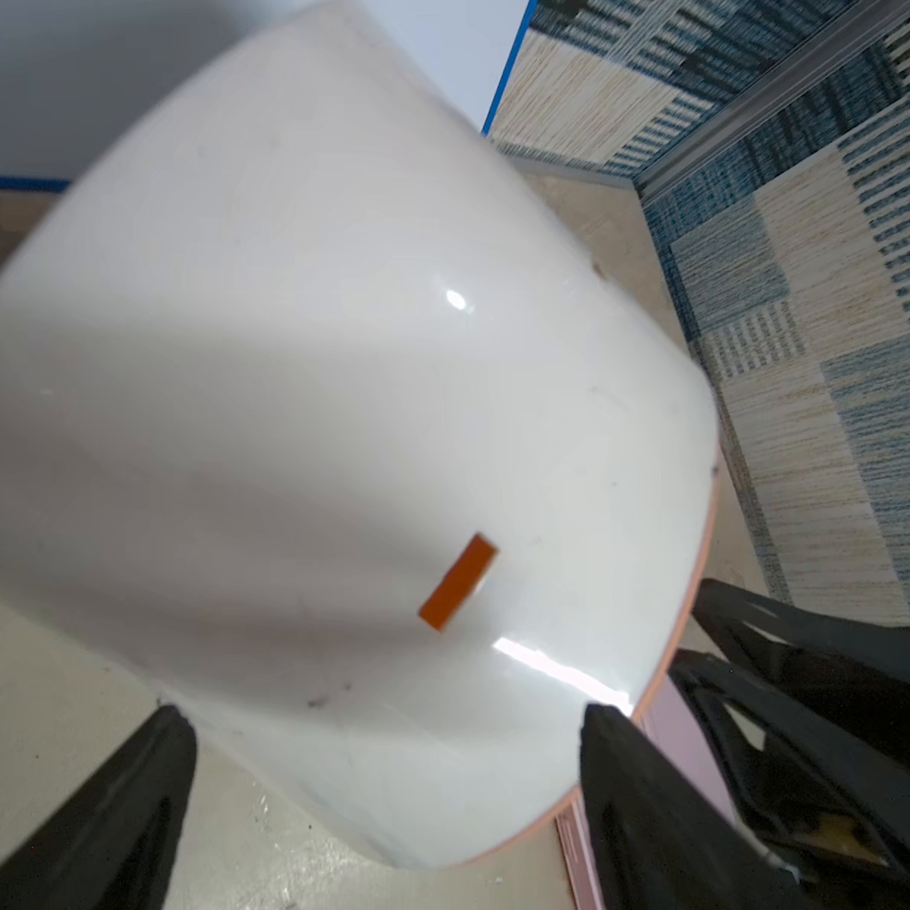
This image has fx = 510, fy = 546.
Question for the scene: gripper goes 9.8 cm ahead in its facing direction — is the whiteboard at column 34, row 77 still beyond it?
Yes.
In the wrist view, how should the gripper be shifted to sit in line with the whiteboard at column 34, row 77, in cm? Round it. Digits only. Positive means right and down.
[-15, -12]
